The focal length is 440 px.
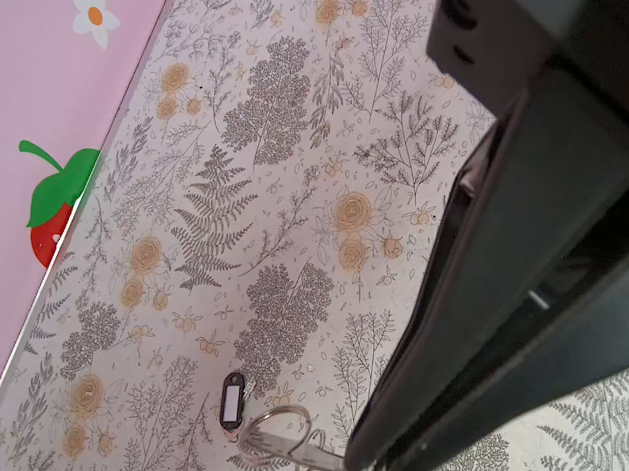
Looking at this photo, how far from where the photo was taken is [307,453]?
0.379m

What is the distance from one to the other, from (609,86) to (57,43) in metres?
0.634

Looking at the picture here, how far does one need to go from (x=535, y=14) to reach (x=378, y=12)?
489mm

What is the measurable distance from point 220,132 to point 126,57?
20.6cm

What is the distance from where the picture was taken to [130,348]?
1.599ft

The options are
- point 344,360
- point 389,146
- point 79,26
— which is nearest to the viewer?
point 344,360

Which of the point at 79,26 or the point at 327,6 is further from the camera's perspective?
the point at 79,26

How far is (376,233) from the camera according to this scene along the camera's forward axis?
42.1 centimetres

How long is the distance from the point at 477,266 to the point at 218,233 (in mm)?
439

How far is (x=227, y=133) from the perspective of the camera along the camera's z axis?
0.535 metres

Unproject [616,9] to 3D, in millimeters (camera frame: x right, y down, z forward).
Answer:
(45, -32, 63)

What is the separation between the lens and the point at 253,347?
1.419 feet

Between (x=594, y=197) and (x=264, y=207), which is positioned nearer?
(x=594, y=197)

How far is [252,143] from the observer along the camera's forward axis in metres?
0.516

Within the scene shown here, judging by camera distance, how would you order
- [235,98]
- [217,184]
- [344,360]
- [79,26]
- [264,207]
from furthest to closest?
[79,26]
[235,98]
[217,184]
[264,207]
[344,360]

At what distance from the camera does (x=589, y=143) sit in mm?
64

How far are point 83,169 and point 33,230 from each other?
0.297 ft

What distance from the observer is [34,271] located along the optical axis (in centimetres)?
58.5

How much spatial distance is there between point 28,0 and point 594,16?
619mm

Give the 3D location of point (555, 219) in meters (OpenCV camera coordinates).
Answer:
(0.039, -0.002, 0.067)

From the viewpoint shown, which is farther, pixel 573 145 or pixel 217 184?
pixel 217 184

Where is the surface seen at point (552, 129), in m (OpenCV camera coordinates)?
(0.037, -0.015, 0.066)

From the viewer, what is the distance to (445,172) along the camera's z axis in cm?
41.4
